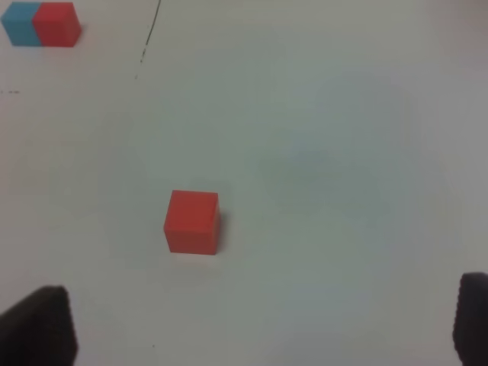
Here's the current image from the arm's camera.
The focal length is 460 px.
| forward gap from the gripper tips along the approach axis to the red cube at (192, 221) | 0.191 m |
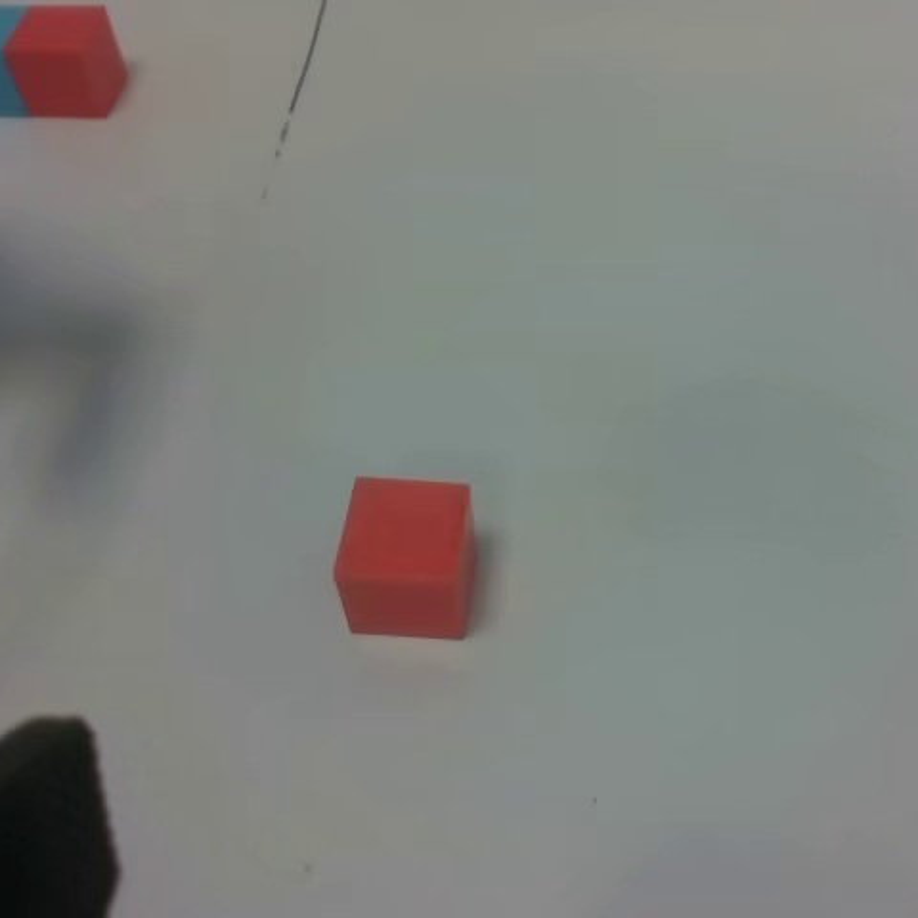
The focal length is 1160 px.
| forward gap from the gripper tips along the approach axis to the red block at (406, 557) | 0.200 m |
